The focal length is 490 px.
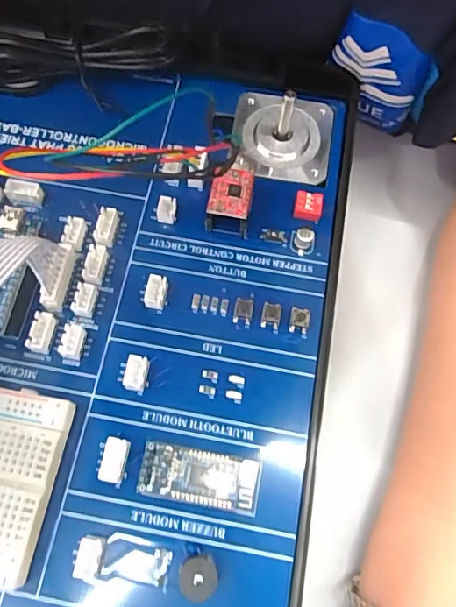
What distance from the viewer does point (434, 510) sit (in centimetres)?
15.5

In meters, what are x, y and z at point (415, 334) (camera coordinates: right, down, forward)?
(0.083, 0.014, 0.222)

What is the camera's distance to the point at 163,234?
0.19m

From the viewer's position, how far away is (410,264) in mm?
233

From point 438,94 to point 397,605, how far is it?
0.18 meters

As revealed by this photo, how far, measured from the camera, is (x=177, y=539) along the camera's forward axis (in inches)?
6.14

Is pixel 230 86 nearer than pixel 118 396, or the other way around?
pixel 118 396

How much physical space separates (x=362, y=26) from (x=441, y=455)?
0.537ft

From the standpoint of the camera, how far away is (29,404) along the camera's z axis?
16.0 cm

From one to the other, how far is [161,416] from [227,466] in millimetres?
28

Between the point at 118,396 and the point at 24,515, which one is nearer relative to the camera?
the point at 24,515

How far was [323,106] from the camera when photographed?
0.700 feet

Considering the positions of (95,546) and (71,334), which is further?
(71,334)

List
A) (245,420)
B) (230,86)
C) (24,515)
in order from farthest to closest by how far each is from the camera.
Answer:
(230,86) > (245,420) > (24,515)

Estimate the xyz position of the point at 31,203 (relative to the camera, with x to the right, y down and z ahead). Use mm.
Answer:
(-79, -40, 195)

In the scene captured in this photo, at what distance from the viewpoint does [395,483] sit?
0.588ft

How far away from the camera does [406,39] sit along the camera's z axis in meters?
0.19

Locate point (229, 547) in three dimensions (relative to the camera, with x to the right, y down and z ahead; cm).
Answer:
(0.0, 7.6, 15.5)

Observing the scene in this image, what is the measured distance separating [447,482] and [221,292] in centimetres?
9.7

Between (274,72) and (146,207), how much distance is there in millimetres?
89

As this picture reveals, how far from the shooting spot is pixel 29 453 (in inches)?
6.09

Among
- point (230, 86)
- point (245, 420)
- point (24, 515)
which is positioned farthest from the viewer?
point (230, 86)

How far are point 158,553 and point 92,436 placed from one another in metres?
0.04
